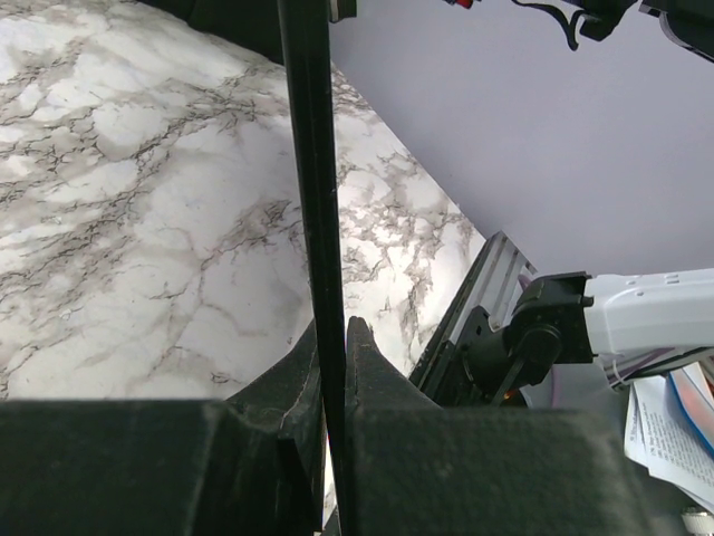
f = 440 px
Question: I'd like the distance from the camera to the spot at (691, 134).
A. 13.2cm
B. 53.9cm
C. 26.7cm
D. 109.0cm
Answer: B

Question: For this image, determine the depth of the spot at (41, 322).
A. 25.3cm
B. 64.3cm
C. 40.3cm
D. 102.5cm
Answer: A

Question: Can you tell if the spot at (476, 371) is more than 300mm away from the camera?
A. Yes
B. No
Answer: A

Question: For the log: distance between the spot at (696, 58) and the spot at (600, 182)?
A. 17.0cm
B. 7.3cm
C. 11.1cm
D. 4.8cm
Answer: A

